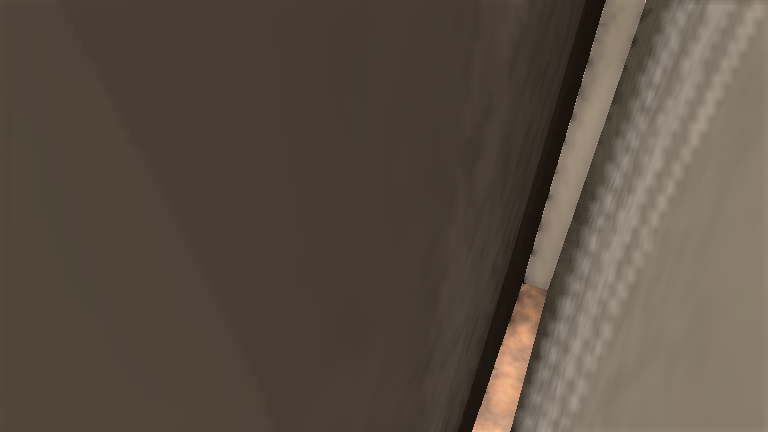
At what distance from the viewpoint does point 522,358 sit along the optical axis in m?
1.883

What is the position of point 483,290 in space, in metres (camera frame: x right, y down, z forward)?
(0.105, 0.079, 0.492)

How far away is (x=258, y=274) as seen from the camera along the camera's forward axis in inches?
3.27

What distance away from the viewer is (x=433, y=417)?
402 mm

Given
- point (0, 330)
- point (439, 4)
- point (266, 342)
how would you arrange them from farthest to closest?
point (439, 4), point (266, 342), point (0, 330)

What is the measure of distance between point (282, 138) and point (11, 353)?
0.151ft

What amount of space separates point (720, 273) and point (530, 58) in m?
0.180

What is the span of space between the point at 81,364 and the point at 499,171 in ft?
1.027

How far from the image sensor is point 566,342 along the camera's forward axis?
74.5 cm

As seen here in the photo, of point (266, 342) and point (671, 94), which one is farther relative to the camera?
point (671, 94)

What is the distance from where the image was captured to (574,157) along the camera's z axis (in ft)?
6.085

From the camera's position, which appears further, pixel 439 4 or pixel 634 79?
pixel 634 79

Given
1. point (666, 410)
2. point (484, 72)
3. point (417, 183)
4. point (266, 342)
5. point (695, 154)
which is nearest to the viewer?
point (266, 342)

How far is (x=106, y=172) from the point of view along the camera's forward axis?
0.050m

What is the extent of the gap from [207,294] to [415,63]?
8.2cm

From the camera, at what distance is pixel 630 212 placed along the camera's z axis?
1.688 ft

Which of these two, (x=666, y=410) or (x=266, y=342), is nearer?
(x=266, y=342)

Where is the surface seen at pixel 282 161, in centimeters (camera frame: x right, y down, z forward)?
(-1.7, -0.9, 8.0)

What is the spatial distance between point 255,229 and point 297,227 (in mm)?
14

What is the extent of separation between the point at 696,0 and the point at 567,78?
0.290 metres

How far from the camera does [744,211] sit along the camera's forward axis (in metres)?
0.206

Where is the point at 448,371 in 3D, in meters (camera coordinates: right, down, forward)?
(0.056, 0.135, 0.407)

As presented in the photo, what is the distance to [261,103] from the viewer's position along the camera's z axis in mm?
70
